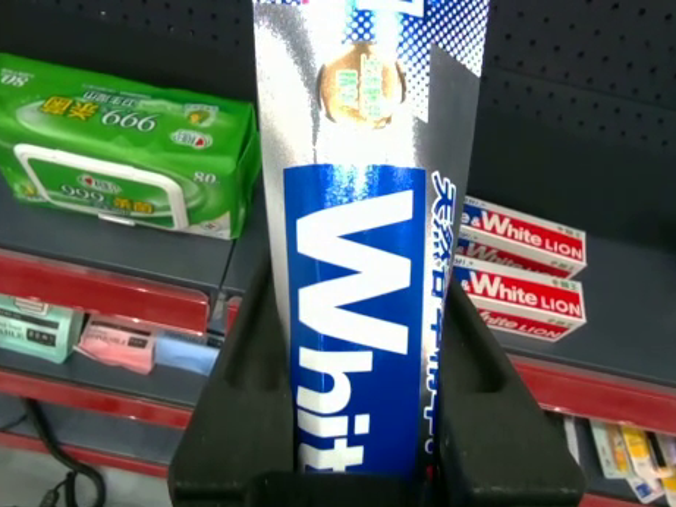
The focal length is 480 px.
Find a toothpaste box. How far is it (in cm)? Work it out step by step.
Location: (530, 302)
Endpoints: (510, 331), (524, 271)
Size in pixels = √((524 − 510)² + (331 − 271)²) = 62 px
True size ≈ 5.0 cm
Depth = focal length × true size ÷ size in pixels = 480 × 5.0 ÷ 62 = 38.7 cm
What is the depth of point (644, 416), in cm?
40.2
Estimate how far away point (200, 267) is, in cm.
38.8
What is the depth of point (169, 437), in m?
1.083
